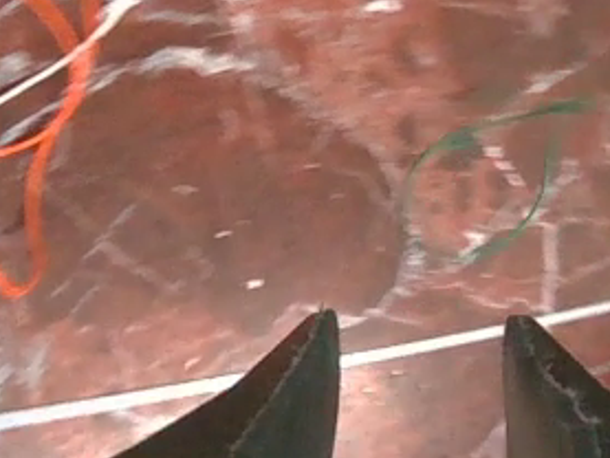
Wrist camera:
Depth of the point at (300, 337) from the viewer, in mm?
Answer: Close to 132 millimeters.
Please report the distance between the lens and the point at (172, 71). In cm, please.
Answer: Close to 33.6 centimeters.
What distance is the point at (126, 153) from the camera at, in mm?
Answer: Depth: 329 millimeters.
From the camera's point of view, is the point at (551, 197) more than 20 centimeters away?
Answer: Yes
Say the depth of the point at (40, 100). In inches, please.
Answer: I'd say 12.3 inches.
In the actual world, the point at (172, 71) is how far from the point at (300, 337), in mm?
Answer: They're about 223 millimeters apart.
